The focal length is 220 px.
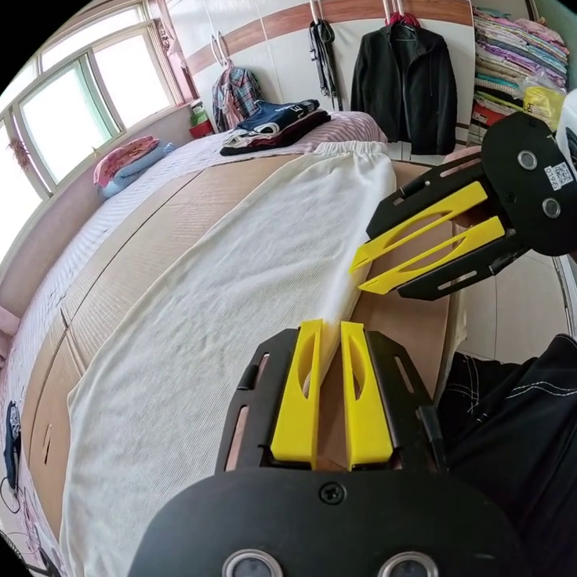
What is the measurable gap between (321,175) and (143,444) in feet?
2.121

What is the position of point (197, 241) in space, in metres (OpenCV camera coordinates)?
(-0.198, -0.104, 0.466)

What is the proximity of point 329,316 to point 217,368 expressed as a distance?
16.3 centimetres

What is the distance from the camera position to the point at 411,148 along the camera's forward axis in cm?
162.4

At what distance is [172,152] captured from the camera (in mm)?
2141

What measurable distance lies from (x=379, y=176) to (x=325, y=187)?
0.415 ft

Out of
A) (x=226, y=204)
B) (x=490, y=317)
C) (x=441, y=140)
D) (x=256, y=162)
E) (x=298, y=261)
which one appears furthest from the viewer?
(x=441, y=140)

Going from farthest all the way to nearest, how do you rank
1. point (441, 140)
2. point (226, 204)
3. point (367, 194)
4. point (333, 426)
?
point (441, 140)
point (226, 204)
point (367, 194)
point (333, 426)

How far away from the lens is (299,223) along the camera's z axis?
41.8cm

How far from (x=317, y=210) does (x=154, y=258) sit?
0.439m

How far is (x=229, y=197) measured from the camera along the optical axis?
0.629 m

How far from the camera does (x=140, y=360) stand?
1.063ft

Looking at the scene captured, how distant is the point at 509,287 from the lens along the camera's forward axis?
992 millimetres

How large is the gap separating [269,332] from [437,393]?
0.223m

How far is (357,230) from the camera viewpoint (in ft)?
1.185

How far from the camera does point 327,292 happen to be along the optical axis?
0.997 feet

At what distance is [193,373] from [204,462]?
4.70 inches

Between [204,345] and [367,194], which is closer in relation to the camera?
[204,345]

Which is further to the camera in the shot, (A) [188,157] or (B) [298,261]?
(A) [188,157]

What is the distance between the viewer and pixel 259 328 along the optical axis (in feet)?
0.976

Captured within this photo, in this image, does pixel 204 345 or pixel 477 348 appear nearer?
pixel 204 345

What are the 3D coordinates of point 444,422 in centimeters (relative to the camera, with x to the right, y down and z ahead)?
(18.0, 15.5, 18.4)

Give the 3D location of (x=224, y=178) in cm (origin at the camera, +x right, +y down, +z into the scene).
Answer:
(-24.4, -40.9, 76.8)
